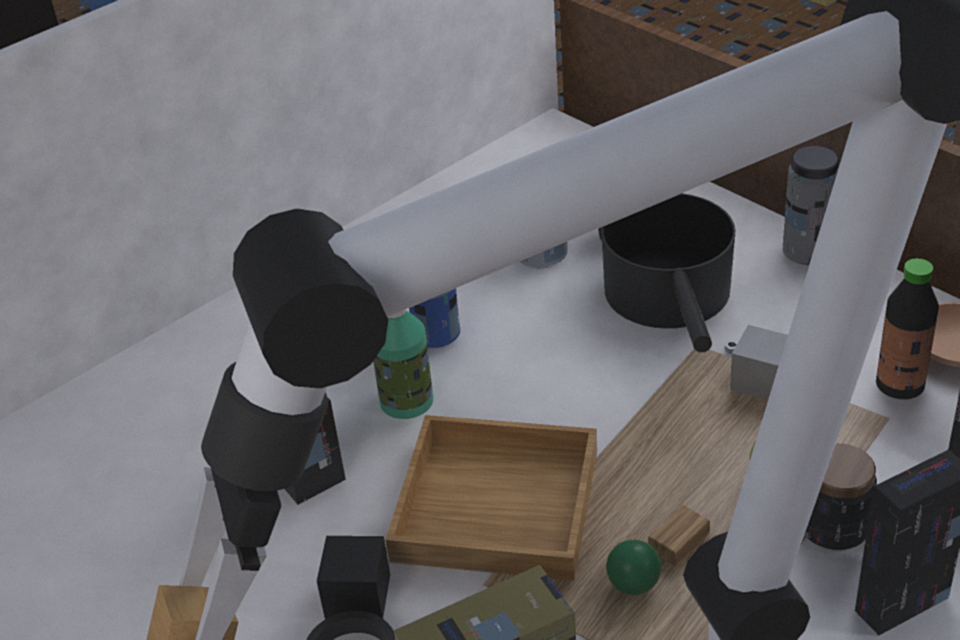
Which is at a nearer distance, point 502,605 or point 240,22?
point 502,605

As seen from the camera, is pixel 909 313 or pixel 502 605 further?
pixel 909 313

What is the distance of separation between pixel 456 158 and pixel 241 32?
471 mm

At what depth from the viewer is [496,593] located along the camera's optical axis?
1.343m

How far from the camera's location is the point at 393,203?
203.7cm

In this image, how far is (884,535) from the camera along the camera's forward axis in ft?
4.297

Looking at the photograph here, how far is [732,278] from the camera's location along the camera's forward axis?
184.4 centimetres

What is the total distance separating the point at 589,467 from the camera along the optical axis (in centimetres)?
154.2

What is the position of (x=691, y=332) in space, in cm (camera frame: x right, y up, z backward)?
(24.0, -1.4, -158.5)

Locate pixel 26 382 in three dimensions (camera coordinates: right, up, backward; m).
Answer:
(-0.563, -0.078, -1.733)

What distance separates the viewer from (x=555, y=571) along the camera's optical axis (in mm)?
1462

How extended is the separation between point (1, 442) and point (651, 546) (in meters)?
0.807

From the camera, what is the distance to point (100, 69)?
1.614m

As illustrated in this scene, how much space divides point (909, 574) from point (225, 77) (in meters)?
0.996

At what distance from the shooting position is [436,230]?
0.861 m

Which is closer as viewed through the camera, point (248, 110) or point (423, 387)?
point (423, 387)

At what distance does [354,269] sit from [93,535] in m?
0.843
